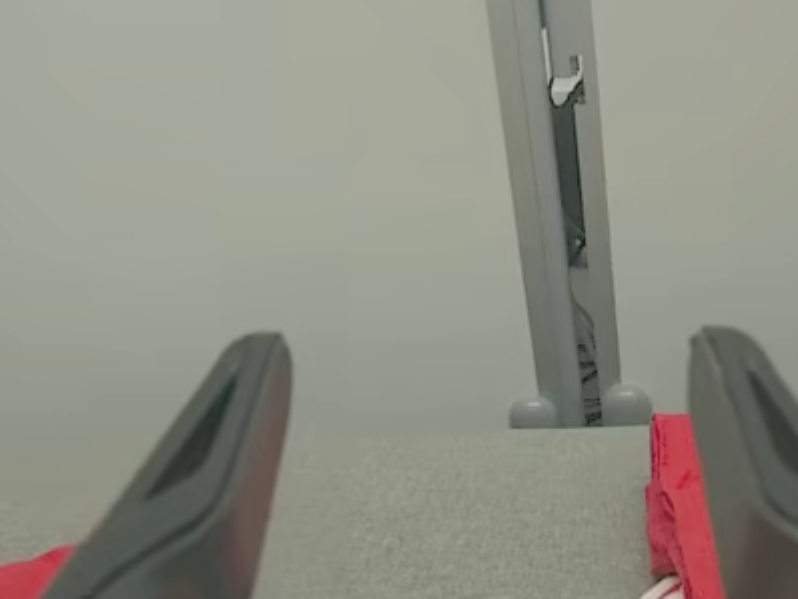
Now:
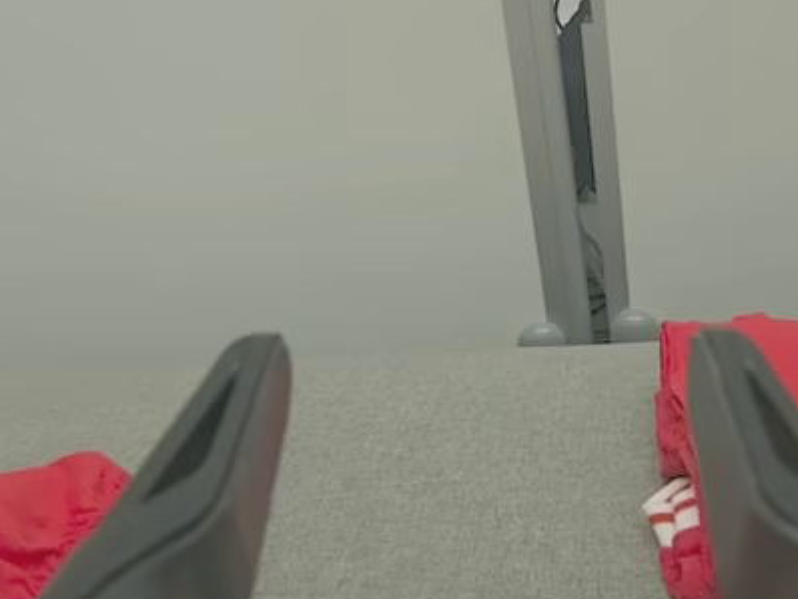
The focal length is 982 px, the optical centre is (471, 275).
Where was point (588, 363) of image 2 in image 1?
[579, 448]
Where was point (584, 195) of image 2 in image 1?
[575, 258]
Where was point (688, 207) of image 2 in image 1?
[679, 283]
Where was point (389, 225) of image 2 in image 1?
[383, 297]
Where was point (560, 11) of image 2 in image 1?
[554, 90]
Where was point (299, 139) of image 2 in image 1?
[295, 211]
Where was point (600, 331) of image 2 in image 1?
[592, 411]
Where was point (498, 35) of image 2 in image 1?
[492, 113]
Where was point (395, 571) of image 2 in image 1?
out of view
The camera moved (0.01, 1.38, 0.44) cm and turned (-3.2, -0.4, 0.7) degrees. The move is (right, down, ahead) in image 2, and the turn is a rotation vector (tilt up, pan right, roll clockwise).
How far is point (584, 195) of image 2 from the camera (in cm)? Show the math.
Same point in image 1: (575, 258)
Lens distortion: small
Corrected for the turn = (575, 258) rotated by (3.2, 0.4, -0.7) degrees = (582, 202)
Disparity in y = 202 − 195 = 7 px, too small to triangulate
Depth by eye ≈ 74.5 cm
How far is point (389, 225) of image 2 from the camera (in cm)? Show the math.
Same point in image 1: (383, 297)
Lens distortion: small
Corrected for the turn = (383, 297) rotated by (3.2, 0.4, -0.7) degrees = (390, 243)
Disparity in y = 243 − 225 = 18 px
Pixels from centre = 243 − 275 = -32 px
Depth = (focal length × move down − pixels from centre × move ahead) / disparity = (982 × 1.38 − (-32) × 0.44) / 18 = (1355.16 − (-14.08)) / 18 = 1369.24 / 18 = 76.1 cm
